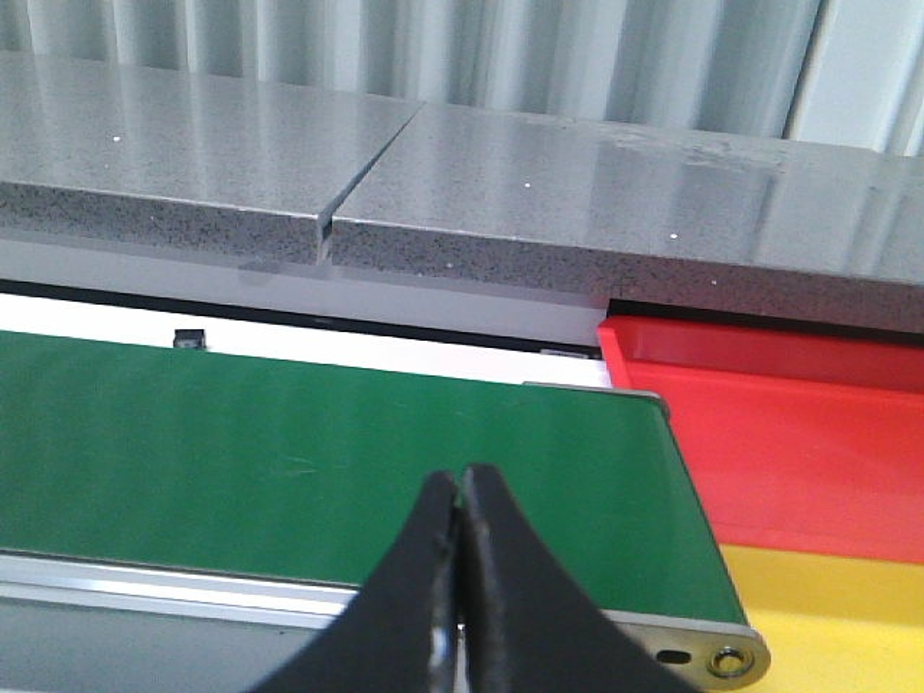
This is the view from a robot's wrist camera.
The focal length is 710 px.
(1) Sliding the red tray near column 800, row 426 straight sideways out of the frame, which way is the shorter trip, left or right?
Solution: Right
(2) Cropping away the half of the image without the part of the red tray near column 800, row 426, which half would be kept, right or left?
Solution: Right
